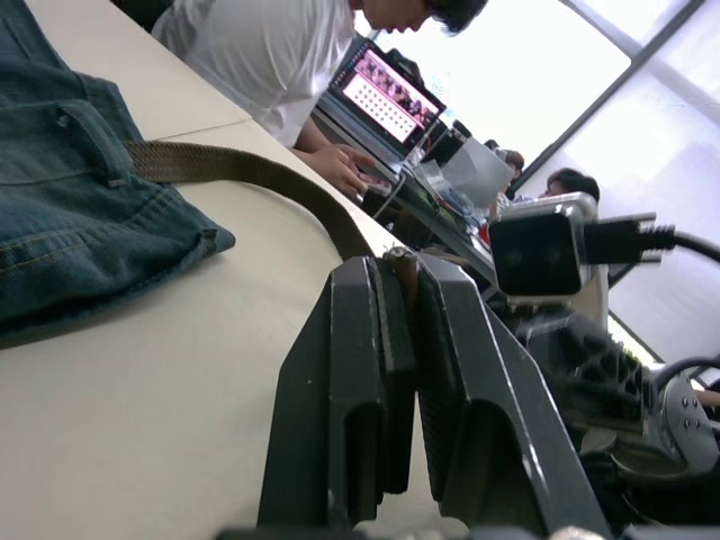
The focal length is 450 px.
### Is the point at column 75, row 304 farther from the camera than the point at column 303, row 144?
nope

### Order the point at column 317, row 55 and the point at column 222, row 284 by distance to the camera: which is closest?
point at column 222, row 284

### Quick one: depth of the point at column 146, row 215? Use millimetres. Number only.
270

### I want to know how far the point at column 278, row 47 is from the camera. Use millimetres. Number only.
852

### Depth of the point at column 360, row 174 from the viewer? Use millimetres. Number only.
1001

